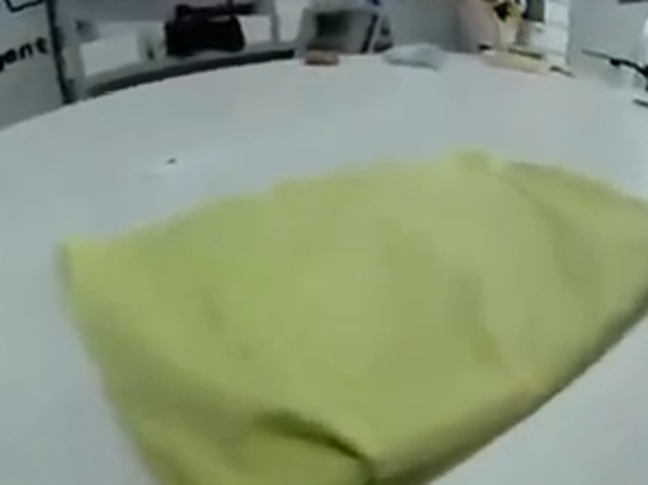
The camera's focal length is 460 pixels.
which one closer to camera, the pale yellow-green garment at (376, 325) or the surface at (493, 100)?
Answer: the pale yellow-green garment at (376, 325)
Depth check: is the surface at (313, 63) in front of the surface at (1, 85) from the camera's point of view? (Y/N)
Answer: Y
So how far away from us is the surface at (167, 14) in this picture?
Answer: 233.8 centimeters
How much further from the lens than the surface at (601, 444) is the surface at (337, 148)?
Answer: 28.1 centimeters
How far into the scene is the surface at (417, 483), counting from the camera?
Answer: 12.9 centimeters
